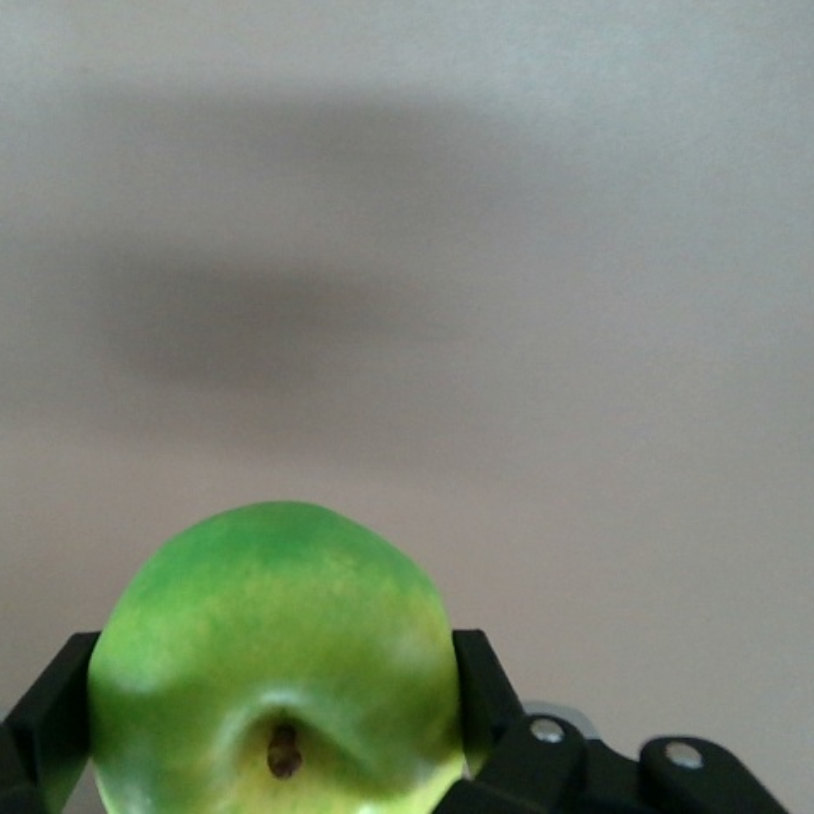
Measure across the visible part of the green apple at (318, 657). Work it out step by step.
Physical size ≈ 7.4 cm
Edges: (92, 657), (455, 657)
Size in the image = 455 - 92 = 363 px
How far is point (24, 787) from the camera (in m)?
0.094
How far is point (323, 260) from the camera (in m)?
0.447
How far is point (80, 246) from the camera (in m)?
0.471
